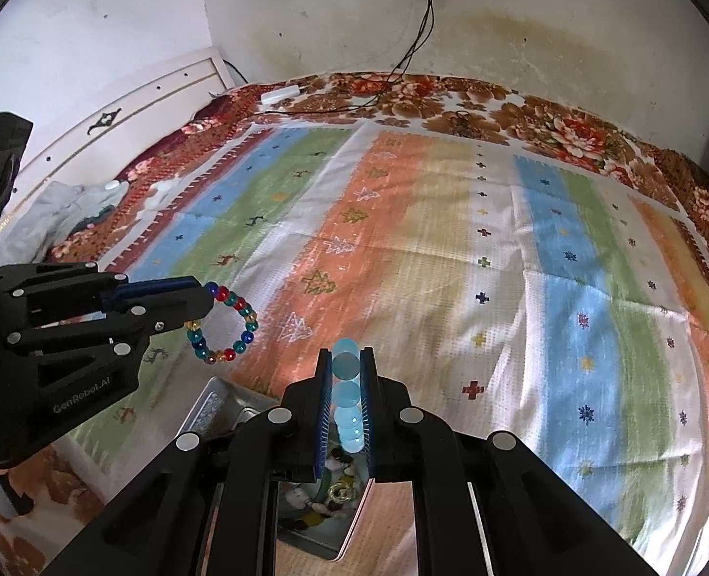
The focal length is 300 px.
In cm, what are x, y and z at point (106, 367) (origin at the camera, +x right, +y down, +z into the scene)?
(-8.2, 2.6, 7.1)

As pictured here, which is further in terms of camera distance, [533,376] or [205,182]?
[205,182]

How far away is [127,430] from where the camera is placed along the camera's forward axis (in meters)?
0.221

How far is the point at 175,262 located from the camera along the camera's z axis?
1.286 ft

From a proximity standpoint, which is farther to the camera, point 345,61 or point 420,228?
point 345,61

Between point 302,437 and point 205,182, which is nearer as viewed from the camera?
point 302,437

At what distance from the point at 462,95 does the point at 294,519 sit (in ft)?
3.348

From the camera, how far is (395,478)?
0.215 feet

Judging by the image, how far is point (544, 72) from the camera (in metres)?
0.606

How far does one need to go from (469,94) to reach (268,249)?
79.3 centimetres

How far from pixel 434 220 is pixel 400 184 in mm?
113

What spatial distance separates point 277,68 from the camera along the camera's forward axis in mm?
928

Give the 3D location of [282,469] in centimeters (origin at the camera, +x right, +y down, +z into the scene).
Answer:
(-1.8, 4.5, 6.3)

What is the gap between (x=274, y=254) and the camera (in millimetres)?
386

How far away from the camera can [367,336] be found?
30.1 cm

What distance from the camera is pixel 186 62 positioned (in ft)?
2.592

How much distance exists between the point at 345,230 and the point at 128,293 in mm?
326

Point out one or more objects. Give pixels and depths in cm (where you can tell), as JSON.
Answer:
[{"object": "tin", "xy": [225, 402], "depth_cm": 22.0}, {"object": "pale blue bead bracelet", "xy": [346, 392]}, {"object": "gold ring", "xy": [342, 492]}]
